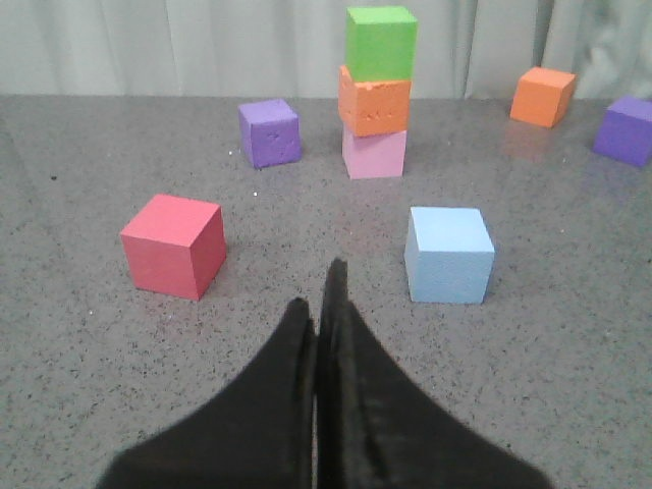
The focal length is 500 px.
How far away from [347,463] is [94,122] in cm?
73.2

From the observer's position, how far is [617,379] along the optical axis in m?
0.364

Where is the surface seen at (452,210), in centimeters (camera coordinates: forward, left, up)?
(43.4, -10.9, 1.0)

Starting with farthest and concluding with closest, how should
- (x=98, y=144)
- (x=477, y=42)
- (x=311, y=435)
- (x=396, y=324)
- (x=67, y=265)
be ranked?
1. (x=477, y=42)
2. (x=98, y=144)
3. (x=67, y=265)
4. (x=396, y=324)
5. (x=311, y=435)

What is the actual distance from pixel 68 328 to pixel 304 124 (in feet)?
1.357

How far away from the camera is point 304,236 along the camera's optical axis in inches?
19.50

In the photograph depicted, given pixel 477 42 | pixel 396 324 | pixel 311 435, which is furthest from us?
pixel 477 42

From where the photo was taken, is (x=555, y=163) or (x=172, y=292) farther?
(x=555, y=163)

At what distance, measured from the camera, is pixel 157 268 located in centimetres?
41.1

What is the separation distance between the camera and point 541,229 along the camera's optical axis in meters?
0.508

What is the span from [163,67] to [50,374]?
52.4cm

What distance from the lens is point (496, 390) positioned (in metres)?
0.357

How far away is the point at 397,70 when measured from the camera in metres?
0.511

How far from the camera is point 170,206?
42.9cm

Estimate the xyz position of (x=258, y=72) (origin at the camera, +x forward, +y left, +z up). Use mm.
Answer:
(764, 105, 227)

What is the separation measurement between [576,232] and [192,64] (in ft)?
1.882

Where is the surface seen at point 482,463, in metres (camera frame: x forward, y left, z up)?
(0.061, -0.019, -0.029)

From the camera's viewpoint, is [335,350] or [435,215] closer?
[335,350]

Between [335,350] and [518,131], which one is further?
[518,131]

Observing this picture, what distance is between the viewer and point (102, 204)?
1.766 ft

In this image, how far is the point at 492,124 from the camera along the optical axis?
0.705m

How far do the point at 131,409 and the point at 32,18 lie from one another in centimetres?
63.1

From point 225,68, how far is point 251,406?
748 millimetres
